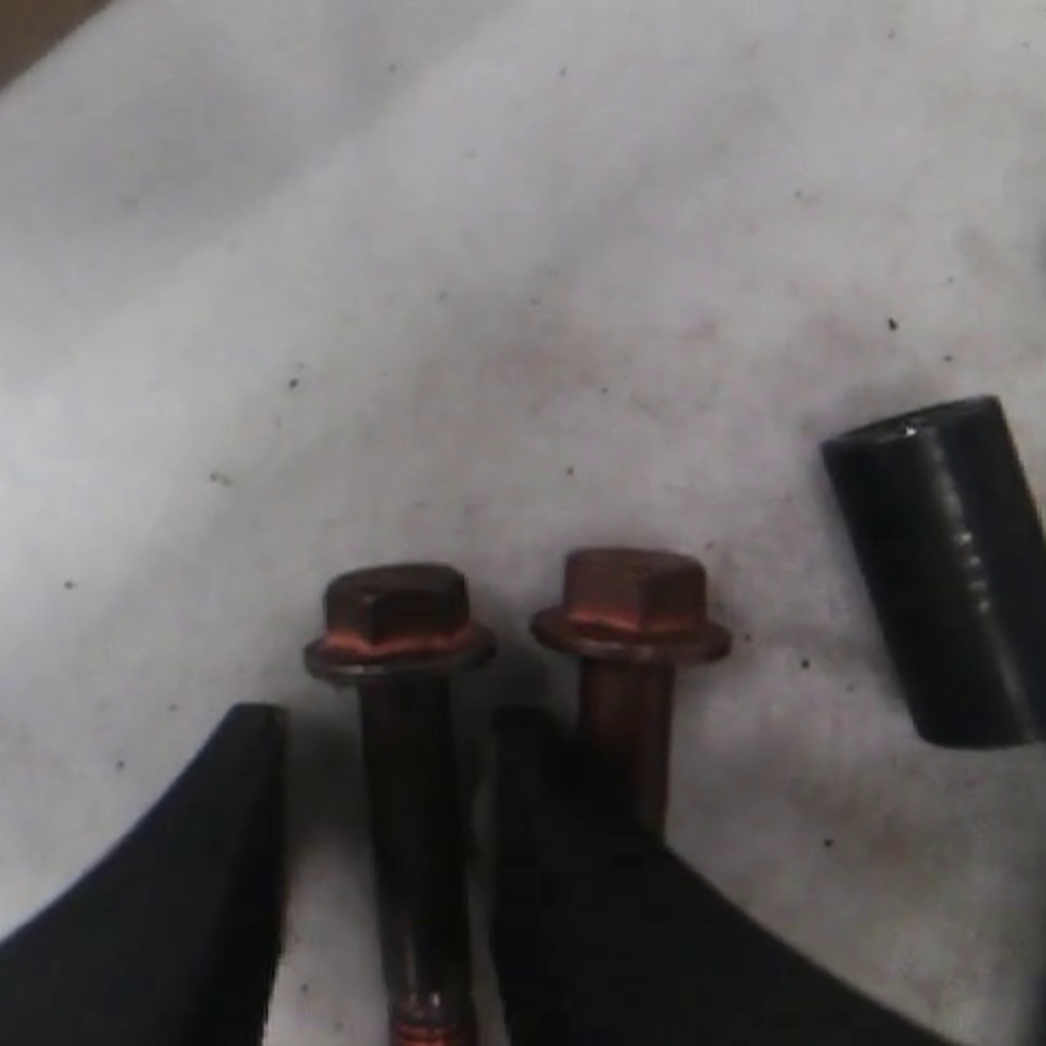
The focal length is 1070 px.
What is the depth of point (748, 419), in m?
0.12
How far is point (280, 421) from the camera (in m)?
0.12
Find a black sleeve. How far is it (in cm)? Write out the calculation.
Location: (951, 572)
Opposite edges: (906, 415), (1018, 743)
Size in the image = √((1018 - 906)² + (743 - 415)²) = 347 px
Real size ≈ 3.4 cm
Depth = focal length × real size / size in the image = 1070 × 3.4 / 347 = 10.5 cm
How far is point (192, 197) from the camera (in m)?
0.12
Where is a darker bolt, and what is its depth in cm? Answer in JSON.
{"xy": [406, 763], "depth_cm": 11.1}
